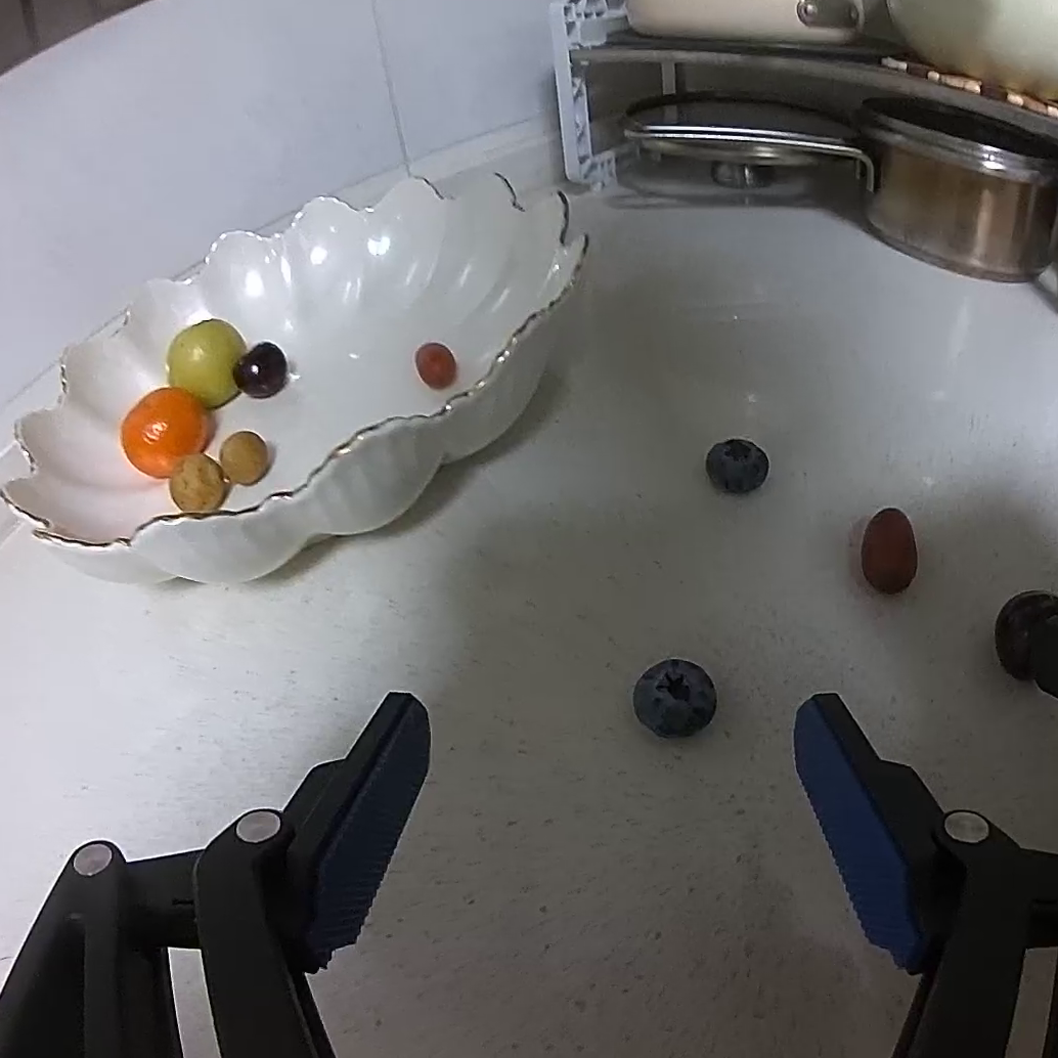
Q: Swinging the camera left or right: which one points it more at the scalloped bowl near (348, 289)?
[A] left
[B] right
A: A
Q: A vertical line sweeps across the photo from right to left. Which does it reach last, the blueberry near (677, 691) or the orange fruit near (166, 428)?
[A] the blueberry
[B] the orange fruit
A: B
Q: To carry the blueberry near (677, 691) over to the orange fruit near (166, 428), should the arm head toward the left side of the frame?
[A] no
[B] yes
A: B
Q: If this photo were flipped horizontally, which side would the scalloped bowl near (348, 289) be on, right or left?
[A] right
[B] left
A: A
